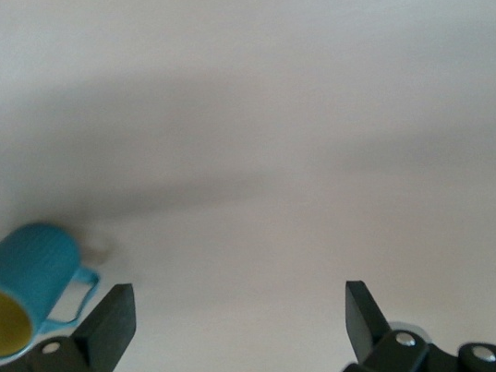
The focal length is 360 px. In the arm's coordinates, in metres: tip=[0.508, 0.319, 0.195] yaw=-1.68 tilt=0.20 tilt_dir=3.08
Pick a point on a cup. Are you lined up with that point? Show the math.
Cup: at (24, 291)
Going straight down, the gripper lands at: (249, 155)
Gap right in the image ≈ -0.182 m
Gap up in the image ≈ -0.082 m
Image right, in the arm's axes = (cos(yaw), sin(yaw)) = (cos(-1.68), sin(-1.68)) = (-0.109, -0.994)
Image up, in the arm's axes = (-sin(yaw), cos(yaw)) = (0.994, -0.109)
Move = gap right * image right + gap up * image up = -0.182 * (-0.109, -0.994) + (-0.082) * (0.994, -0.109) = (-0.062, 0.190) m
Goal = tip + move = (0.508, 0.319) + (-0.062, 0.190) = (0.446, 0.509) m
Distance to move = sqrt((-0.062)^2 + 0.190^2) = 0.200 m
Lined up (within 0.02 m)? 0.200 >= 0.02, so no
